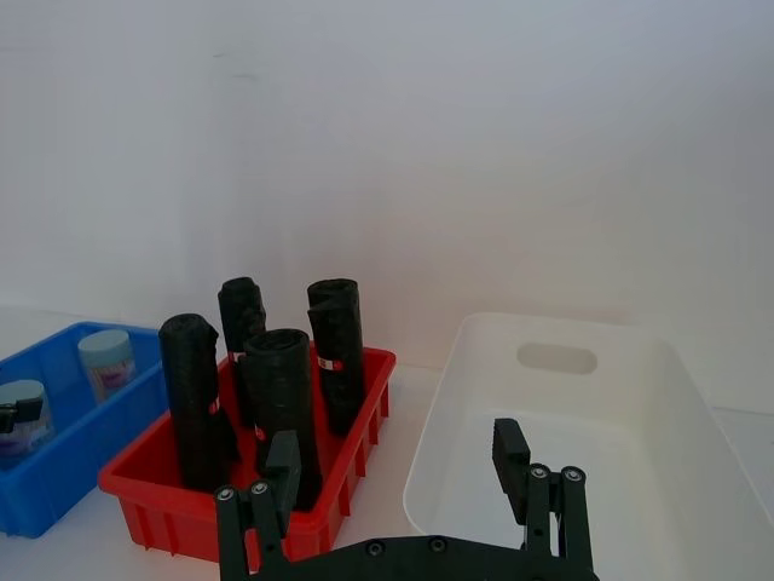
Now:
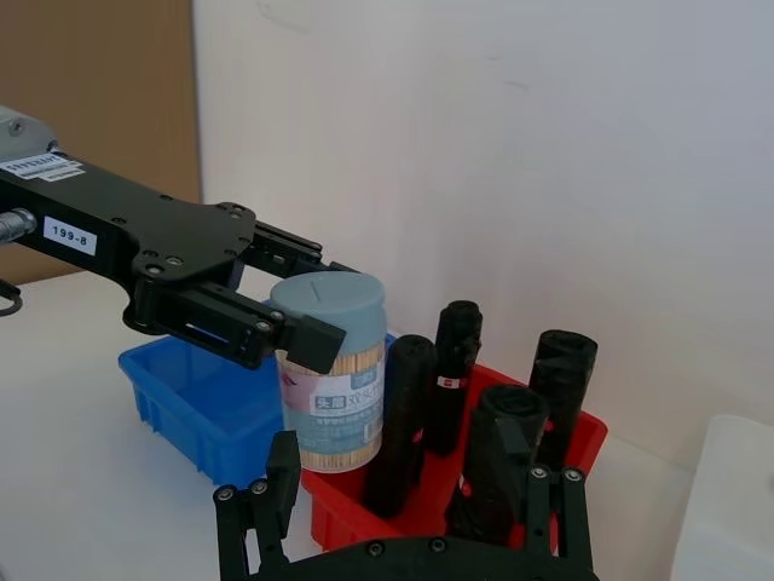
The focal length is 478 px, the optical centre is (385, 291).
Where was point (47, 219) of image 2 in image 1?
out of view
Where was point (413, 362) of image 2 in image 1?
[181, 336]
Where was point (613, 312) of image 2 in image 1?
[384, 260]
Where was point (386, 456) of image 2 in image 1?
[190, 435]
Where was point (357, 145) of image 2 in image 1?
[116, 161]
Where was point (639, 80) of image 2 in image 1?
[343, 58]
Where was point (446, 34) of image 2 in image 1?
[171, 38]
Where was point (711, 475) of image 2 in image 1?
[479, 366]
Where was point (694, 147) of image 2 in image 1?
[399, 106]
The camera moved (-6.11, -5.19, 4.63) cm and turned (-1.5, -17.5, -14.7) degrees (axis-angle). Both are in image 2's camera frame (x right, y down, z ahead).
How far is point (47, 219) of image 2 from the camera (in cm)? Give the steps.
Match in image 1: out of view, so can't triangulate
Depth by eye ≈ 17.8 cm
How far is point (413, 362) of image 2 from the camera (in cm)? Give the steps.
Match in image 1: (181, 336)
Lens distortion: small
With the camera's turn undone = (181, 336) rotated by (1.5, 17.5, 14.7) degrees = (334, 289)
Disparity in x = 334 - 413 = -79 px
Pixels from centre = 334 - 385 = -51 px
Depth = (focal length · move right - pixels from centre · move ahead) / disparity = (478 · (-6.11) - (-51) · 4.63) / (-79) = (-2920.58 - (-236.13)) / (-79) = -2684.45 / (-79) = 34.0 cm
